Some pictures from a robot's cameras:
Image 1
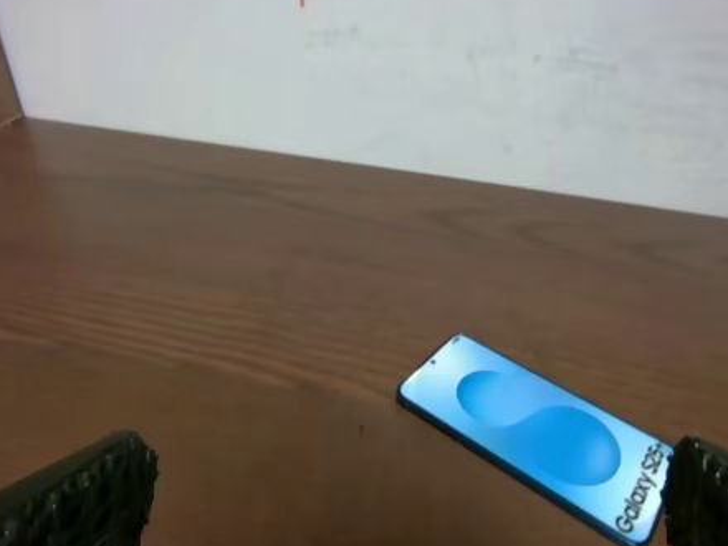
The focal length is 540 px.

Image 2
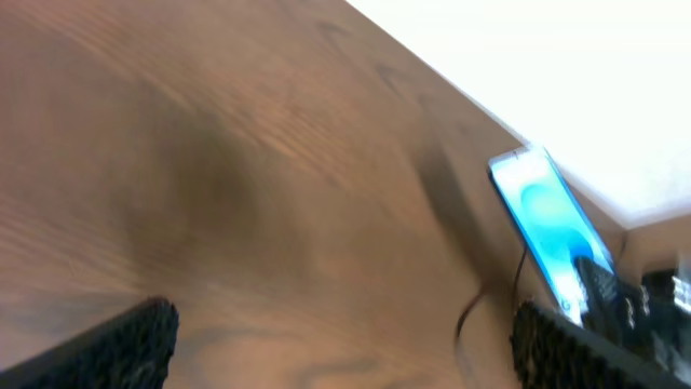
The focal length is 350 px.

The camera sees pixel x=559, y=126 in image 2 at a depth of 751 mm.
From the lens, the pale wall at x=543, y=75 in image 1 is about 527 mm away.
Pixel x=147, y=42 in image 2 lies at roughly 372 mm from the camera.
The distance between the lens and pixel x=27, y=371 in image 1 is 343 mm.
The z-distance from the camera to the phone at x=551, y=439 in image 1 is 301 mm.
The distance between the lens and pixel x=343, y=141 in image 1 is 613 mm.
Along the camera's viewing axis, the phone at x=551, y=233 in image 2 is 345 mm out.
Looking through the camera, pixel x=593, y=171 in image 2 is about 853 mm away.
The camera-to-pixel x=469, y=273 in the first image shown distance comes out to 449 mm.
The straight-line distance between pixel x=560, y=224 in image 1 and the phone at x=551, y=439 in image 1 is 285 mm.
